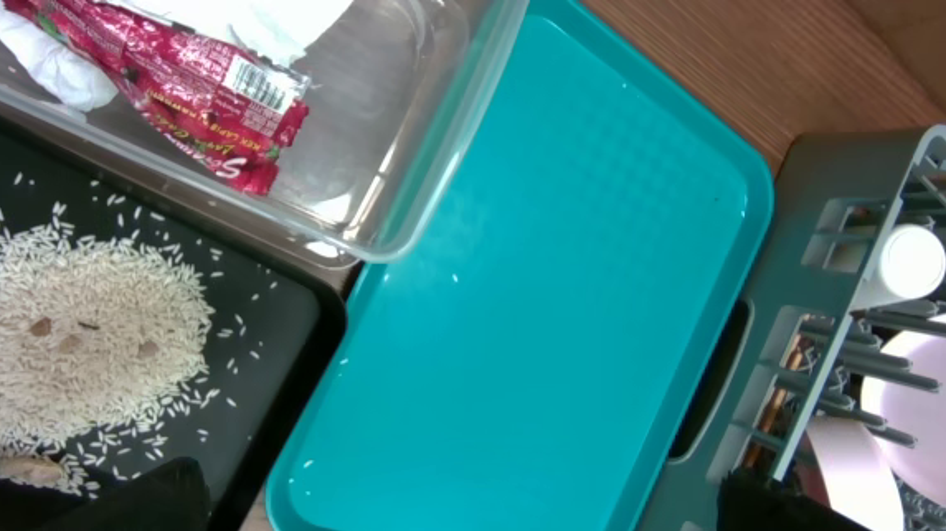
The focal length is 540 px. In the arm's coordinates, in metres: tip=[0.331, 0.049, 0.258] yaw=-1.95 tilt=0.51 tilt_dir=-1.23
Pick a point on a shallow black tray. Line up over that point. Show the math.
Shallow black tray: at (293, 357)
Where the gripper would land: (300, 299)
Offset right in the image ≈ -0.005 m
Offset up in the image ≈ -0.036 m
Image right, in the arm's axes = (cos(yaw), sin(yaw)) = (cos(-1.95), sin(-1.95)) = (-0.370, -0.929)
Image up, in the arm's axes = (-sin(yaw), cos(yaw)) = (0.929, -0.370)
Move = offset right × image right + offset up × image up = -0.005 × (-0.370, -0.929) + (-0.036) × (0.929, -0.370) = (-0.032, 0.018) m
Target = tip + move = (0.331, 0.049) + (-0.032, 0.018) = (0.299, 0.067) m
Length of the move = √((-0.032)² + 0.018²) = 0.037 m
Lined up before the move (within 0.02 m)? 0.037 ≥ 0.02, so no
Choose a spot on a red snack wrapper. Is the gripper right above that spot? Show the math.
Red snack wrapper: at (200, 91)
Where the gripper would land: (300, 299)
Offset right in the image ≈ -0.050 m
Offset up in the image ≈ 0.112 m
Image right, in the arm's axes = (cos(yaw), sin(yaw)) = (cos(-1.95), sin(-1.95)) = (-0.370, -0.929)
Image up, in the arm's axes = (-sin(yaw), cos(yaw)) = (0.929, -0.370)
Move = offset right × image right + offset up × image up = -0.050 × (-0.370, -0.929) + 0.112 × (0.929, -0.370) = (0.123, 0.005) m
Target = tip + move = (0.331, 0.049) + (0.123, 0.005) = (0.454, 0.054) m
Length of the move = √(0.123² + 0.005²) = 0.123 m
Lined up (within 0.02 m)? 0.123 ≥ 0.02, so no
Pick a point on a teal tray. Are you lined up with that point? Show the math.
Teal tray: at (547, 314)
Where the gripper would land: (300, 299)
Offset right in the image ≈ 0.178 m
Offset up in the image ≈ -0.018 m
Image right, in the arm's axes = (cos(yaw), sin(yaw)) = (cos(-1.95), sin(-1.95)) = (-0.370, -0.929)
Image up, in the arm's axes = (-sin(yaw), cos(yaw)) = (0.929, -0.370)
Move = offset right × image right + offset up × image up = 0.178 × (-0.370, -0.929) + (-0.018) × (0.929, -0.370) = (-0.083, -0.159) m
Target = tip + move = (0.331, 0.049) + (-0.083, -0.159) = (0.248, -0.110) m
Length of the move = √((-0.083)² + (-0.159)²) = 0.179 m
Lined up (within 0.02 m)? 0.179 ≥ 0.02, so no
